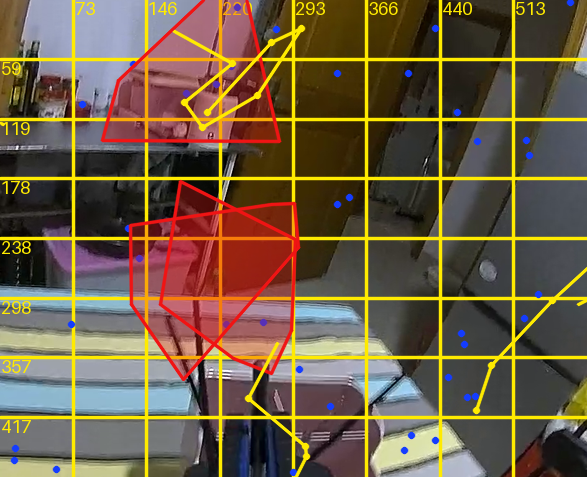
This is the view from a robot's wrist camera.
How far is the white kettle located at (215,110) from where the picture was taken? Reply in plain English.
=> Its depth is about 4.6 feet.
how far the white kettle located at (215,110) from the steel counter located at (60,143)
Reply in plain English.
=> Best guess: 1.7 feet.
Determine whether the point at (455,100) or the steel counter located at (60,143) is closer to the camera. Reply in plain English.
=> The steel counter located at (60,143) is closer to the camera.
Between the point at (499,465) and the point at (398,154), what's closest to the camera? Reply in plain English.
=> The point at (499,465), by the look of it.
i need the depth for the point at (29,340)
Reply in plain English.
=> Maybe 1.5 feet.
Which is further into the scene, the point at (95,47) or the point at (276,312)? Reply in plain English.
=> The point at (95,47) lies farther out.
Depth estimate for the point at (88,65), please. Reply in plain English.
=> Roughly 4.7 feet.
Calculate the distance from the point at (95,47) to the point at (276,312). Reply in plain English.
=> About 4.2 feet apart.
